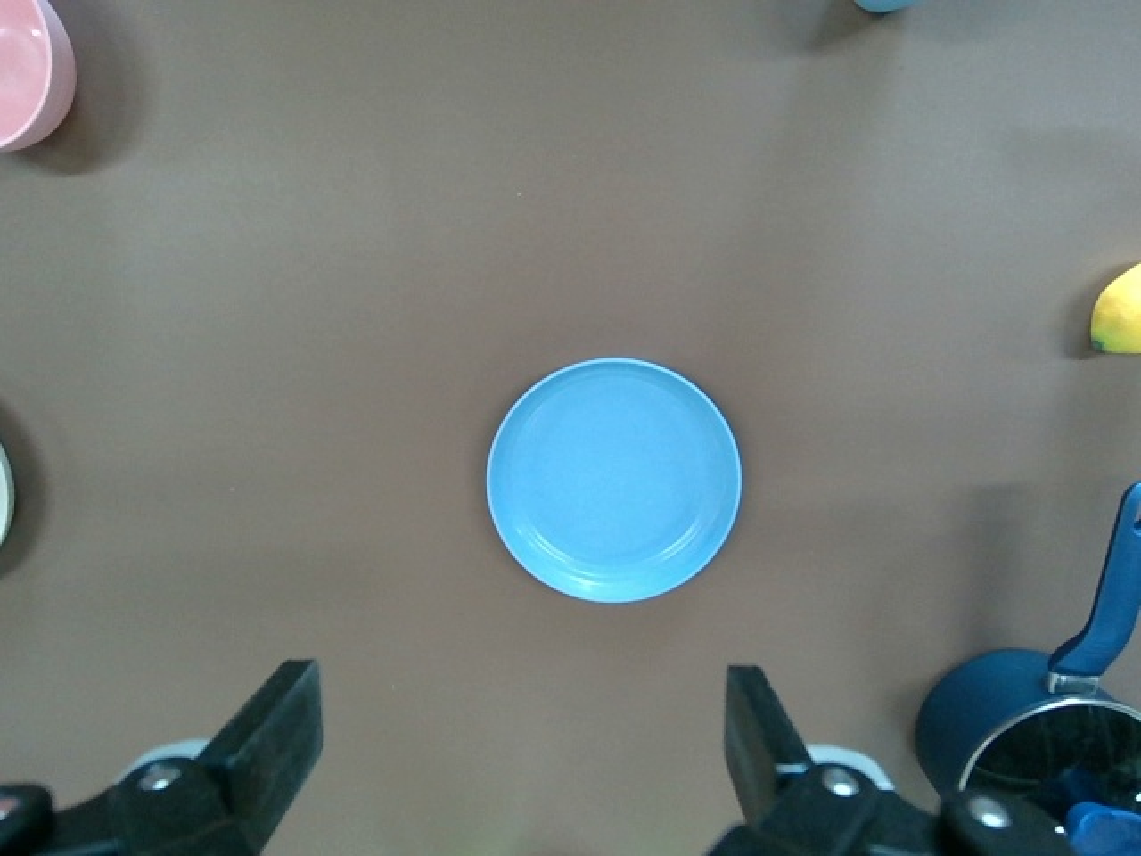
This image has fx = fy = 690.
Relative to the pink plate @ column 38, row 61, is the camera's pointing error a leftward one?
Answer:
no
If the photo were flipped horizontally, which side would the lemon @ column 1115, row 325 be on, right or left?
Answer:
left
